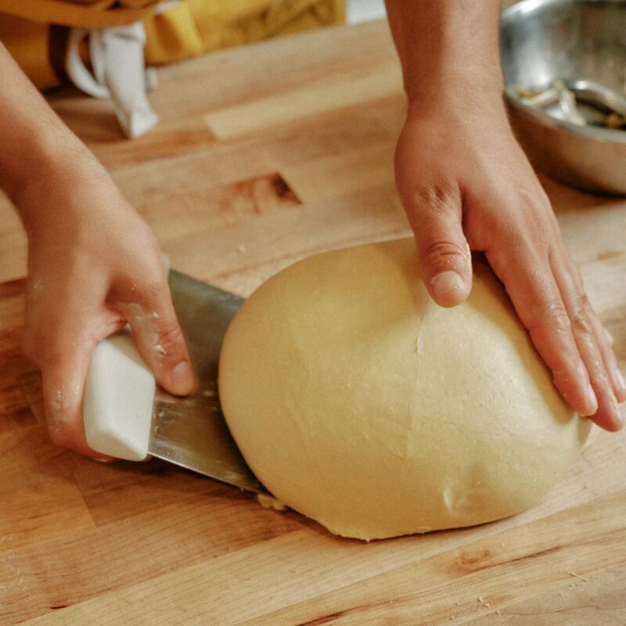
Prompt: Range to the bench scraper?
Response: 57.3 centimeters

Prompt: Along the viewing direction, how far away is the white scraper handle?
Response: 54.5 centimeters

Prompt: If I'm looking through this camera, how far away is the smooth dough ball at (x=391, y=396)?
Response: 53.7 centimeters

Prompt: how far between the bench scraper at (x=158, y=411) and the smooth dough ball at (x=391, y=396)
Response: 11.6 centimeters

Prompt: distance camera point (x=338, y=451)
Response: 54.1 centimeters

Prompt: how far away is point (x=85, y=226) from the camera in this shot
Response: 57.9 centimeters

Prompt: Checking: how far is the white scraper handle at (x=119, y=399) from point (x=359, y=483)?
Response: 11.7 centimeters

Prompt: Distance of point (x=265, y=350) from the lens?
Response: 56.4 centimeters

